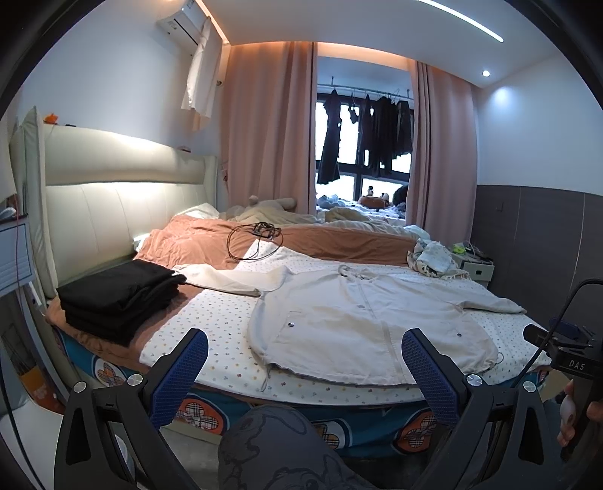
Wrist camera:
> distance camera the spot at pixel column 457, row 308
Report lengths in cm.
Its depth is about 65.7 cm.
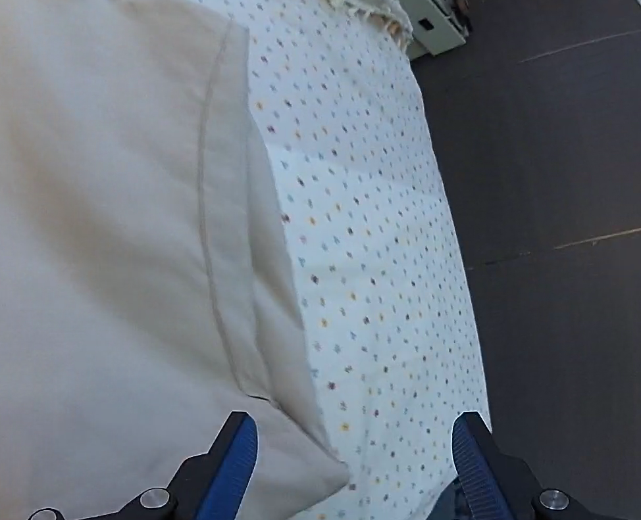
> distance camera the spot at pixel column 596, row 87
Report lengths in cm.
Its depth is about 105.8 cm.
